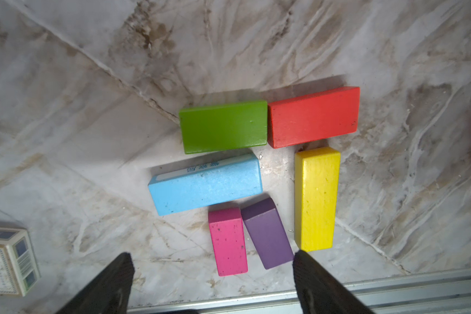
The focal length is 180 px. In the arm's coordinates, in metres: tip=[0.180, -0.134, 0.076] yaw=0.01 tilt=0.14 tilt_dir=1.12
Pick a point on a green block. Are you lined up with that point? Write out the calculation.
Green block: at (231, 126)
Going straight down, the gripper lands at: (208, 199)
Error right in the picture: about 0.017 m
Error up in the picture: about 0.054 m
Picture right, in the arm's axes = (cos(yaw), sin(yaw)) = (cos(0.01), sin(0.01)) = (1.000, 0.010)
Picture up, in the arm's axes = (-sin(yaw), cos(yaw)) = (-0.010, 1.000)
Move = error right * picture right + error up * picture up = 0.017 * (1.000, 0.010) + 0.054 * (-0.010, 1.000) = (0.016, 0.054) m
Target = tip + move = (0.180, -0.134) + (0.016, 0.054) = (0.196, -0.080) m
Distance to move = sqrt(0.016^2 + 0.054^2) = 0.056 m
Lined up (within 0.02 m)? 0.056 >= 0.02, so no
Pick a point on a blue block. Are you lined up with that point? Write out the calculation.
Blue block: at (228, 179)
Going straight down, the gripper lands at: (208, 199)
Error right in the picture: about 0.015 m
Error up in the picture: about 0.015 m
Picture right, in the arm's axes = (cos(yaw), sin(yaw)) = (cos(0.01), sin(0.01)) = (1.000, 0.010)
Picture up, in the arm's axes = (-sin(yaw), cos(yaw)) = (-0.010, 1.000)
Move = error right * picture right + error up * picture up = 0.015 * (1.000, 0.010) + 0.015 * (-0.010, 1.000) = (0.015, 0.015) m
Target = tip + move = (0.180, -0.134) + (0.015, 0.015) = (0.195, -0.119) m
Distance to move = sqrt(0.015^2 + 0.015^2) = 0.021 m
Lined up (within 0.02 m)? 0.021 >= 0.02, so no
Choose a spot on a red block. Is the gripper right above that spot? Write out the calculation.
Red block: at (319, 116)
Going straight down, the gripper lands at: (208, 199)
Error right in the picture: about 0.078 m
Error up in the picture: about 0.060 m
Picture right, in the arm's axes = (cos(yaw), sin(yaw)) = (cos(0.01), sin(0.01)) = (1.000, 0.010)
Picture up, in the arm's axes = (-sin(yaw), cos(yaw)) = (-0.010, 1.000)
Move = error right * picture right + error up * picture up = 0.078 * (1.000, 0.010) + 0.060 * (-0.010, 1.000) = (0.077, 0.061) m
Target = tip + move = (0.180, -0.134) + (0.077, 0.061) = (0.257, -0.073) m
Distance to move = sqrt(0.077^2 + 0.061^2) = 0.098 m
Lined up (within 0.02 m)? 0.098 >= 0.02, so no
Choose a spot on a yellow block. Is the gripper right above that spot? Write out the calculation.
Yellow block: at (317, 163)
Going straight down, the gripper lands at: (208, 199)
Error right in the picture: about 0.084 m
Error up in the picture: about 0.025 m
Picture right, in the arm's axes = (cos(yaw), sin(yaw)) = (cos(0.01), sin(0.01)) = (1.000, 0.010)
Picture up, in the arm's axes = (-sin(yaw), cos(yaw)) = (-0.010, 1.000)
Move = error right * picture right + error up * picture up = 0.084 * (1.000, 0.010) + 0.025 * (-0.010, 1.000) = (0.084, 0.026) m
Target = tip + move = (0.180, -0.134) + (0.084, 0.026) = (0.264, -0.108) m
Distance to move = sqrt(0.084^2 + 0.026^2) = 0.088 m
Lined up (within 0.02 m)? 0.088 >= 0.02, so no
